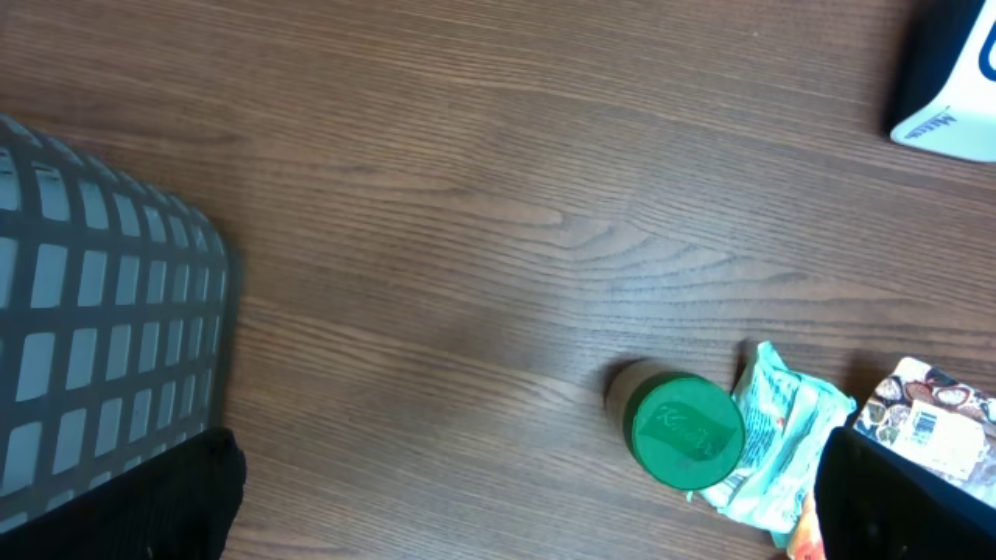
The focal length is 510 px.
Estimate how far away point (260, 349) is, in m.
0.386
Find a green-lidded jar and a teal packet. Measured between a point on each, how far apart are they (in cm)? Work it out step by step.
Green-lidded jar: at (676, 417), depth ≈ 29.3 cm
Teal packet: at (794, 406), depth ≈ 33.6 cm
Gap in the image plane ≈ 9.5 cm
Depth gap = 33.6 - 29.3 = 4.3 cm
Straight-line distance = sqrt(gap in the image plane^2 + depth gap^2) = sqrt(9.5^2 + 4.3^2) = 10.4 cm
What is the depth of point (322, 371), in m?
0.384
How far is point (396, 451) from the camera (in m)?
0.379
